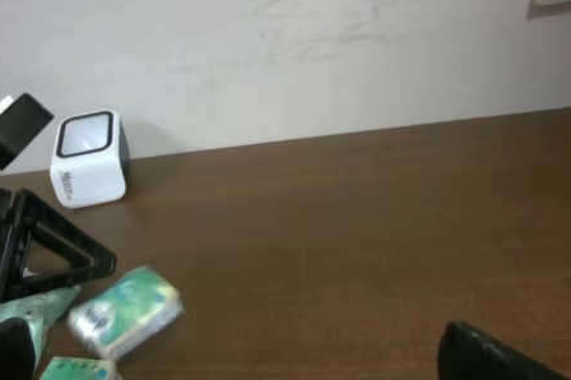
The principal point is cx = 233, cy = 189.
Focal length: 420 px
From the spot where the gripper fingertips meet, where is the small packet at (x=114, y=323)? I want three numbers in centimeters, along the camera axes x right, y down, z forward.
[-8.9, 6.5, 21.4]

